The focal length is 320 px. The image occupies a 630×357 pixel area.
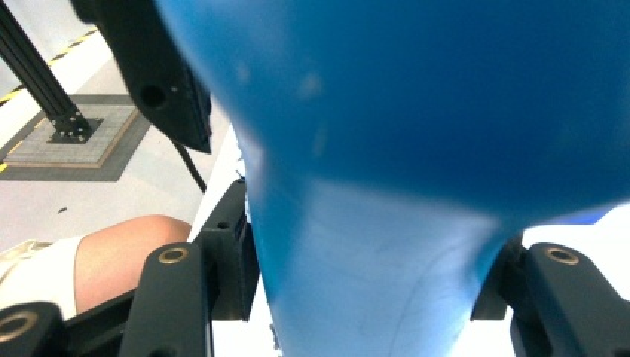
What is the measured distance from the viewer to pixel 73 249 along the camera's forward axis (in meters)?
0.337

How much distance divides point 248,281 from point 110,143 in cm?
142.6

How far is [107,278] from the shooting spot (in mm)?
335

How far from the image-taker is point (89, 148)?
124.3 cm

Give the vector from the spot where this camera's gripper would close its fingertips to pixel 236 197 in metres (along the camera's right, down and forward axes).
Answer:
(-0.031, -0.001, -0.020)

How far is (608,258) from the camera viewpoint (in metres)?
0.286

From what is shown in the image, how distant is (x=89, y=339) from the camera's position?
0.061 metres

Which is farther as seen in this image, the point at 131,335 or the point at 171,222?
the point at 171,222

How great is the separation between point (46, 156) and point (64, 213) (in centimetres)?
33.1

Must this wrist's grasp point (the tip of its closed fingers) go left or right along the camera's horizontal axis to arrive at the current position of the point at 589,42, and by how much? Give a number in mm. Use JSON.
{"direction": "right", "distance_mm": 24}

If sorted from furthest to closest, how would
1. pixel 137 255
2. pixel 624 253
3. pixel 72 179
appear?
pixel 72 179, pixel 137 255, pixel 624 253

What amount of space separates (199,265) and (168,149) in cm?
129.6

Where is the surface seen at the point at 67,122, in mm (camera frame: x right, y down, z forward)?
(-941, -210, 1221)

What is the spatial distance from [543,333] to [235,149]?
1.175ft

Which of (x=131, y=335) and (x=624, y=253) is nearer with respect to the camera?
(x=131, y=335)

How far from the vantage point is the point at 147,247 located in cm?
36.2

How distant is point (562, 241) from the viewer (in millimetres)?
298

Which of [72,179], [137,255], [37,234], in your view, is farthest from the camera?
[72,179]

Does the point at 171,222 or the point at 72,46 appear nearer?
the point at 171,222

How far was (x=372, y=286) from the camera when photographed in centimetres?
7.4

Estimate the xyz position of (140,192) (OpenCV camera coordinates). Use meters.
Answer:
(-0.591, 0.050, 1.092)

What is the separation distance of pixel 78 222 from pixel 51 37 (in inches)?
52.80

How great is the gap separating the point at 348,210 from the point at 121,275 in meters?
0.366

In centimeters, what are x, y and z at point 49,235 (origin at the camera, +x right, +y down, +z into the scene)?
(-81.3, 17.8, 98.4)

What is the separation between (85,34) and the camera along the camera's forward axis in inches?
76.00

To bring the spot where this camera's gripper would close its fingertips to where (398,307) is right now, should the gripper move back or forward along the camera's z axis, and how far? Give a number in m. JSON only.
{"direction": "back", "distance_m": 0.033}

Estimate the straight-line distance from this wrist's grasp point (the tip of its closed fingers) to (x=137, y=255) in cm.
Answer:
32.7
